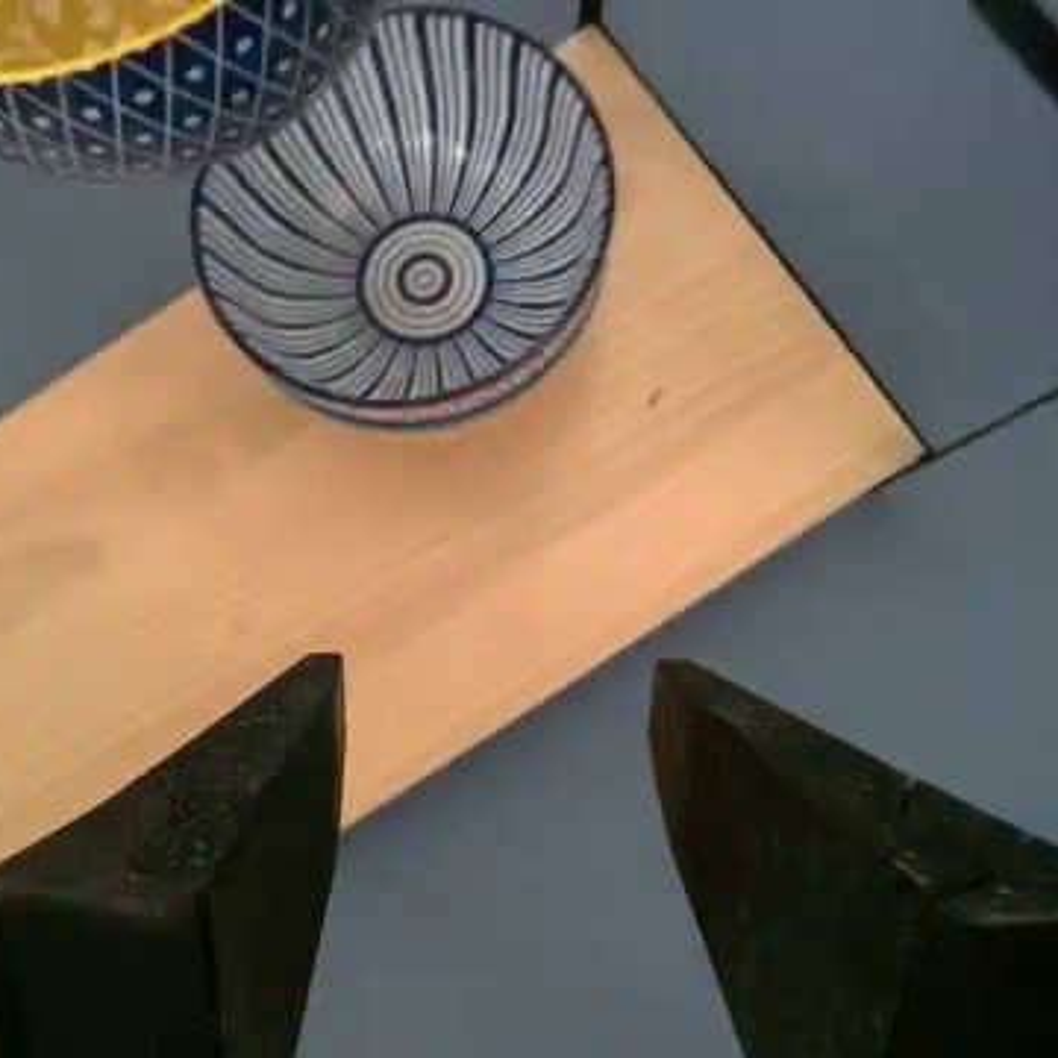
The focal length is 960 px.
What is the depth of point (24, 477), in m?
0.364
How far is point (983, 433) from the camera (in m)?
0.361
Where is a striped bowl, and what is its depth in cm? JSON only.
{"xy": [407, 224], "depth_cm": 31.5}
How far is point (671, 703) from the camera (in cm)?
9.6
